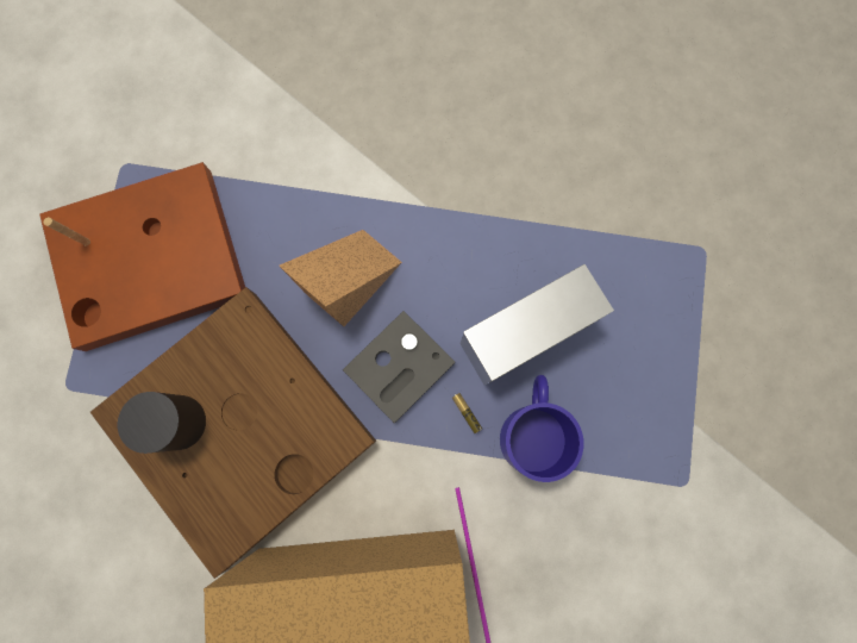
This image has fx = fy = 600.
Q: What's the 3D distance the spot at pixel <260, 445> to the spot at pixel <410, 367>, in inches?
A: about 6.6in
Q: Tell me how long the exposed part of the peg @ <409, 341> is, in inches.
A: about 0.4in
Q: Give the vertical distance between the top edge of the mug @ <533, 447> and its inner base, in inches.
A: about 2.3in
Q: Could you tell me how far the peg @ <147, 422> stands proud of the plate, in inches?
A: about 2.6in
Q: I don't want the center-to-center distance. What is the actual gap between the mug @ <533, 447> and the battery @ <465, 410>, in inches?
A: about 0.8in
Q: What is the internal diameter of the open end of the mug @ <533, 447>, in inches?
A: about 2.6in
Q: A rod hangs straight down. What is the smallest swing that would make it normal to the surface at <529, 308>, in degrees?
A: about 0 degrees
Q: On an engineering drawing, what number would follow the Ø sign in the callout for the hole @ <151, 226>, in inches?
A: about 0.8in
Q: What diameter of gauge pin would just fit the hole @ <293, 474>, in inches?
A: about 1.5in
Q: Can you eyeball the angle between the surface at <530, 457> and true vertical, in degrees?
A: about 90 degrees
